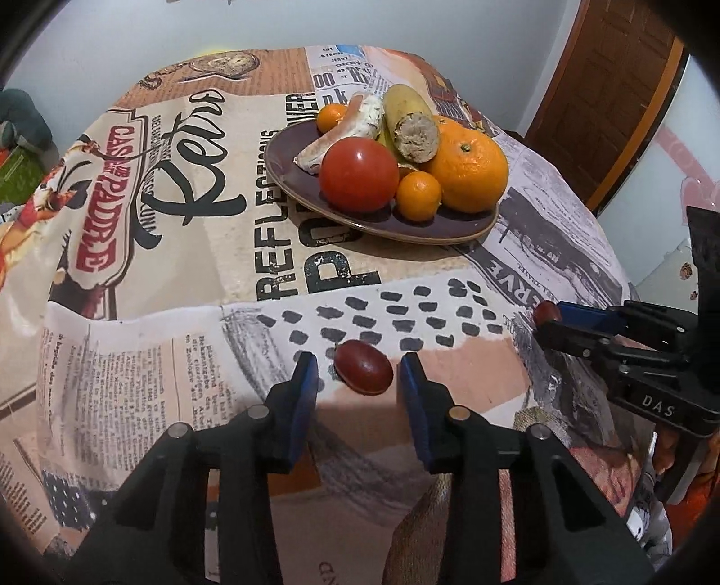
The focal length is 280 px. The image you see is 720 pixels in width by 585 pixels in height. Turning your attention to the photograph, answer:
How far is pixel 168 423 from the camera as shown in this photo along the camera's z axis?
95 millimetres

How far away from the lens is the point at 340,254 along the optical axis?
0.165 m

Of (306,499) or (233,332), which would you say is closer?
(306,499)

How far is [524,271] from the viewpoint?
0.184 meters

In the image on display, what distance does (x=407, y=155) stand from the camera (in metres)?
0.167

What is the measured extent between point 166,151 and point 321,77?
0.281 m

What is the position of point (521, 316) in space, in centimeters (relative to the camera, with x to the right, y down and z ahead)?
(10.8, 1.7, 16.3)

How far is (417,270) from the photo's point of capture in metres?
0.165

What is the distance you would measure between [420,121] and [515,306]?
137mm

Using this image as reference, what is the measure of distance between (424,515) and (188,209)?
0.745 ft

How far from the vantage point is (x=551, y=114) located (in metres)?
1.327

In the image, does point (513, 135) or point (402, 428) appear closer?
point (402, 428)

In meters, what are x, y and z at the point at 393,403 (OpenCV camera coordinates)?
(0.015, 0.051, 0.118)

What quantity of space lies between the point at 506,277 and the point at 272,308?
157 mm

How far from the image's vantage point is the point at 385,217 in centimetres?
17.9

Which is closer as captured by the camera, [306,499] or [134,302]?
[306,499]

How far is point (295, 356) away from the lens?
0.126 metres
